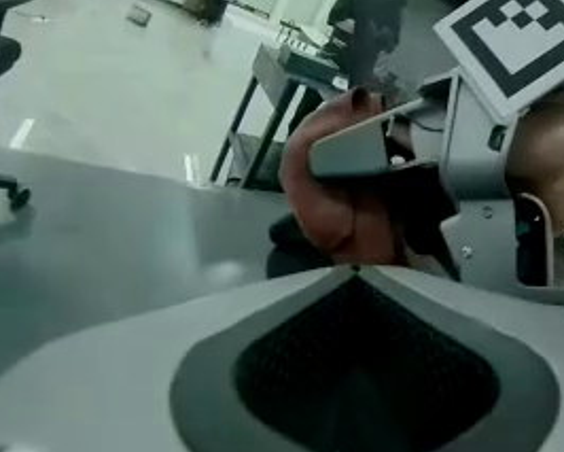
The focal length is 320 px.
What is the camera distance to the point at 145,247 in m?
1.05

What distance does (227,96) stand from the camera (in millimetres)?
2918

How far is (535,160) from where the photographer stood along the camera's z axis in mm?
116

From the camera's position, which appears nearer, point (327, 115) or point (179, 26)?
point (327, 115)

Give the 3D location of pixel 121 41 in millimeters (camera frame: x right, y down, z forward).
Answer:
(-1746, -1738, 2864)

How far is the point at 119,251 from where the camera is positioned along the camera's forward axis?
1.00 metres

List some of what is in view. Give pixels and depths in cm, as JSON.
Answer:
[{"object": "cloth", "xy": [325, 202], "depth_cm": 21.6}]

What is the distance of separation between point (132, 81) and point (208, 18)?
283.8 centimetres

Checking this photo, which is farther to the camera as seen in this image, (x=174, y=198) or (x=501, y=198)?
(x=174, y=198)

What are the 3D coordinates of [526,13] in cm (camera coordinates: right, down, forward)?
(10.6, -8.6, 9.1)

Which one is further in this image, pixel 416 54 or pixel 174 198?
pixel 174 198

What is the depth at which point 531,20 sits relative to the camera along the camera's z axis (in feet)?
0.30

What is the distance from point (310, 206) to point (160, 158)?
1837mm

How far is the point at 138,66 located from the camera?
2.61 metres

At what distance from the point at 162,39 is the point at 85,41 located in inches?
43.41

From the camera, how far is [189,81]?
283.1 cm

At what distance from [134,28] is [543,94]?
431.5cm

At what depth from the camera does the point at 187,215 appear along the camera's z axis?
4.011ft
